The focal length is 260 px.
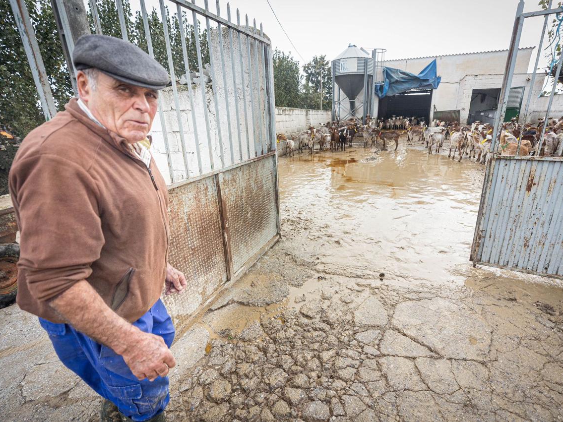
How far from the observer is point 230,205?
3142mm

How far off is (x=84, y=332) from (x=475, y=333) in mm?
3019

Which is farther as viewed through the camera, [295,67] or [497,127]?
[295,67]

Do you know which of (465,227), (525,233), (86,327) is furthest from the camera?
(465,227)

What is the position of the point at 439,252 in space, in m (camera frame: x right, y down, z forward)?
(2.38, 0.62, 3.90)

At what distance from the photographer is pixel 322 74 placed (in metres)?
28.7

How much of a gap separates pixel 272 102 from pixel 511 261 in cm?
370

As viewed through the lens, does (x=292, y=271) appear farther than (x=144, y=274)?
Yes

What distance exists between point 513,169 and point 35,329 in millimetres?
5398

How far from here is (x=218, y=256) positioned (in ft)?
9.92

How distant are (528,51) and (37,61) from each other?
34.1m

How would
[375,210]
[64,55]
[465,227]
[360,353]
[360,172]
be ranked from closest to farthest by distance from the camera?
[64,55], [360,353], [465,227], [375,210], [360,172]

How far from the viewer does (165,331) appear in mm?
1567

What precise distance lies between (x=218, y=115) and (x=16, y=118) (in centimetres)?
770

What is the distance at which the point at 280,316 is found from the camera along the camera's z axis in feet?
9.19

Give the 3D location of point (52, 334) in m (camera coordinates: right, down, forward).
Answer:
(-1.09, 0.59, 1.28)

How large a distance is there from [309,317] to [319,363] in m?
0.56

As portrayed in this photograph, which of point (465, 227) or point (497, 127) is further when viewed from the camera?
point (465, 227)

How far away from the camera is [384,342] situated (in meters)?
2.40

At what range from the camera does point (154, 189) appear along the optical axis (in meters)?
1.28

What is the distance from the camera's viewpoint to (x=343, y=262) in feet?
12.3

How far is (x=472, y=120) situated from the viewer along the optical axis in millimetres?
20498

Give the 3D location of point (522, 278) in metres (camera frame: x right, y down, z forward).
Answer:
(2.95, 0.83, 3.16)
